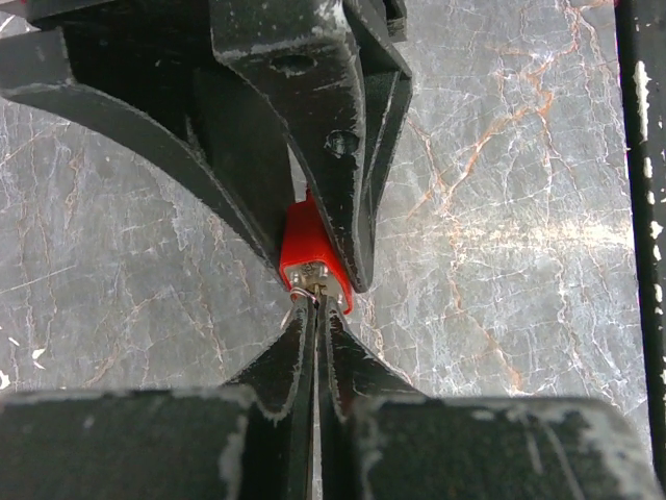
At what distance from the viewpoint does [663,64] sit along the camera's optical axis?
249mm

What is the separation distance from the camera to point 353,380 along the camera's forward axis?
0.082 meters

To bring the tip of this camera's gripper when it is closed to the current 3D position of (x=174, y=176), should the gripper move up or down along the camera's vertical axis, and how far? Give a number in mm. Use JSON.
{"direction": "up", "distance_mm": 40}

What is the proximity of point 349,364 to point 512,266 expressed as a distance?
17.6 cm

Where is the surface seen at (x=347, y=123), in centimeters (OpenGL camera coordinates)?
(0.3, 2.8, -9.9)

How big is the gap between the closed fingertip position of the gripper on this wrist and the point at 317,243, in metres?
0.021

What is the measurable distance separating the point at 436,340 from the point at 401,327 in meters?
0.019

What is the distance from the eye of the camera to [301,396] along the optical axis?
0.244 ft

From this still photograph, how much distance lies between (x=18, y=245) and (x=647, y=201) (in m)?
0.361

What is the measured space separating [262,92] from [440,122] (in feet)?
0.623

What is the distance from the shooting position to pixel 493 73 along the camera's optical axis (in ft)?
0.847

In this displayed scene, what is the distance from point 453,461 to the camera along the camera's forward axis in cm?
3.1

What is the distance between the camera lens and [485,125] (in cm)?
25.4

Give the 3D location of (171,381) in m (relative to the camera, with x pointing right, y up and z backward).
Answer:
(-0.090, -0.073, -0.247)

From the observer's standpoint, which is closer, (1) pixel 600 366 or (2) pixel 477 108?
(1) pixel 600 366

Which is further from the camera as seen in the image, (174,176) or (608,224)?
(608,224)

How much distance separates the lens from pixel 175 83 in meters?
0.106

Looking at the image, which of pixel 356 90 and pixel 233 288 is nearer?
pixel 356 90

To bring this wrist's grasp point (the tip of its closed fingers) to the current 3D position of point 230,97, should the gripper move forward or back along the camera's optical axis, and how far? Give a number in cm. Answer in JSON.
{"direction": "back", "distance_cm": 2.1}

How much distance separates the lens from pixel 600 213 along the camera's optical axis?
0.240 m

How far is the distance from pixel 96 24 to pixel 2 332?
0.251 m

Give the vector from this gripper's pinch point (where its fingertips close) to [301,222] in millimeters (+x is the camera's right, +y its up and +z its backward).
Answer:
(-6, 29, -8)

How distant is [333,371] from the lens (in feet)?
0.283

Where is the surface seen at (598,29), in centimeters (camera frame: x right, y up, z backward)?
(15.1, 12.5, -25.7)

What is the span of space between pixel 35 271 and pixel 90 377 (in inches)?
2.90

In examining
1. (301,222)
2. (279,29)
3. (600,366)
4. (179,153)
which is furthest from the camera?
(600,366)

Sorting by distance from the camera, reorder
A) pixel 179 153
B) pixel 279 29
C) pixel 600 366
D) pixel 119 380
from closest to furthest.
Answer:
pixel 279 29, pixel 179 153, pixel 600 366, pixel 119 380
